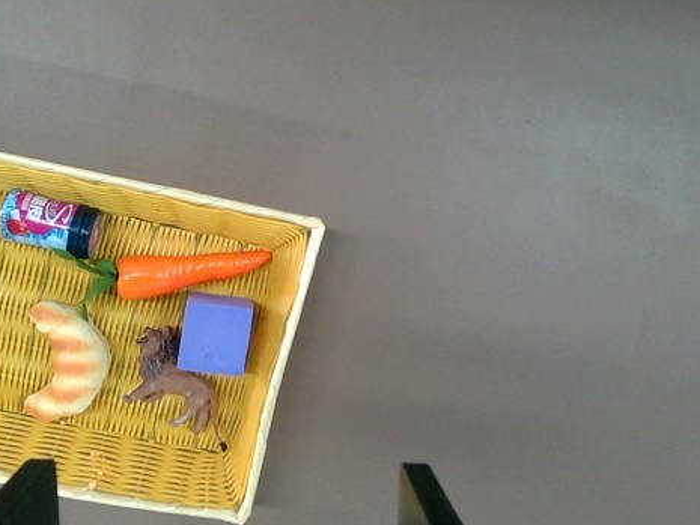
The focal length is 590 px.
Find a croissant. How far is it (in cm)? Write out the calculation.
Position in the image: (80, 348)
Edge pixels: (66, 415), (71, 307)
Apparent span = sqrt((71 - 66)**2 + (415 - 307)**2) = 108 px
Real span ~ 10.1 cm
Depth = focal length * real span / apparent span = 590 * 10.1 / 108 = 55.2 cm
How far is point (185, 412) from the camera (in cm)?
55.6
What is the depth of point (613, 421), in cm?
59.5
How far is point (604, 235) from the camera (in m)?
0.571
